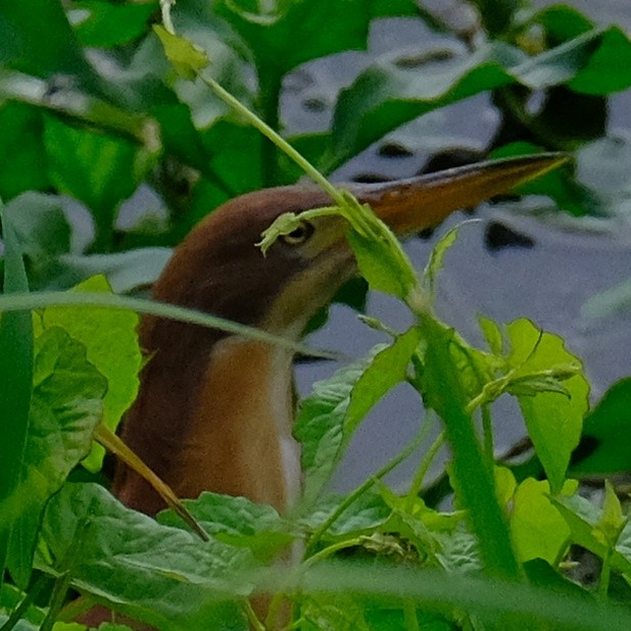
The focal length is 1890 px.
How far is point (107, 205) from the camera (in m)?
0.653
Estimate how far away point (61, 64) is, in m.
0.592
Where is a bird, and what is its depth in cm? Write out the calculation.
Location: (278, 295)
Edge pixels: (115, 494), (538, 154)
Apparent span = √((538 − 115)² + (494 − 154)²) = 543 px
True span ≈ 14.0 cm
Distance = focal length × true span ÷ apparent span = 1890 × 14.0 ÷ 543 = 48.7 cm
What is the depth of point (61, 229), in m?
0.611
